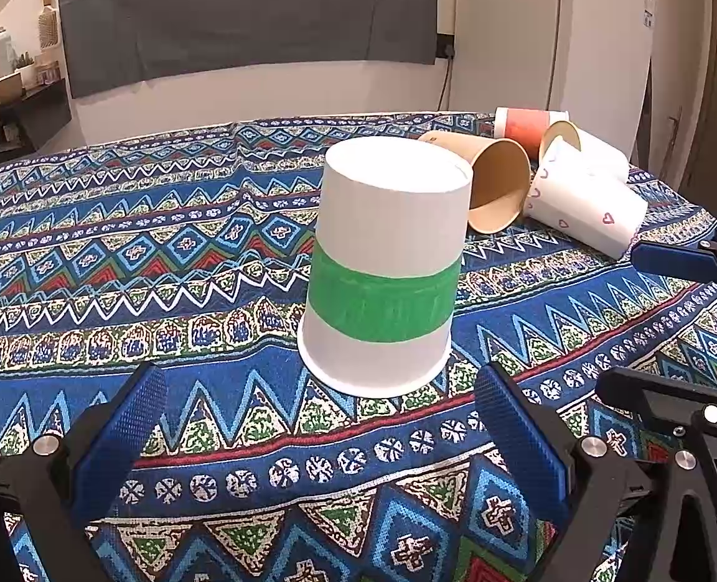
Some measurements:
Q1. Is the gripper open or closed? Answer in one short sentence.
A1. The gripper is open.

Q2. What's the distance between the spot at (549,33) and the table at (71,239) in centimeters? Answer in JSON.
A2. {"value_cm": 106.6}

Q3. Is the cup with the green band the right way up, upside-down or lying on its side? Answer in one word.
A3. Upside-down

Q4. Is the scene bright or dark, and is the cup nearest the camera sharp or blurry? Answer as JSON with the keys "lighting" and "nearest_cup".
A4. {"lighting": "bright", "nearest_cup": "sharp"}

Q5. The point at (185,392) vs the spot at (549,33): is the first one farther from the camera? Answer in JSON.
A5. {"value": false}

